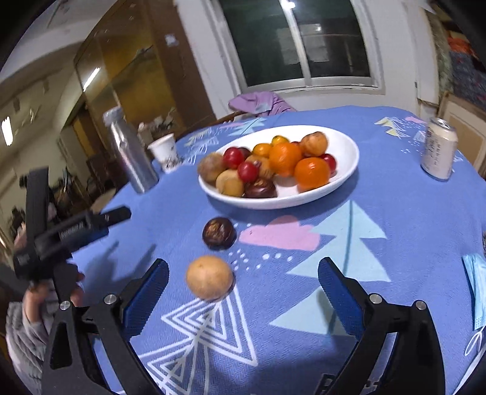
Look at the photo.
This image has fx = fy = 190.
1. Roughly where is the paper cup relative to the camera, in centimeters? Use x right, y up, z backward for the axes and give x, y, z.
(-19.3, 13.8, -40.9)
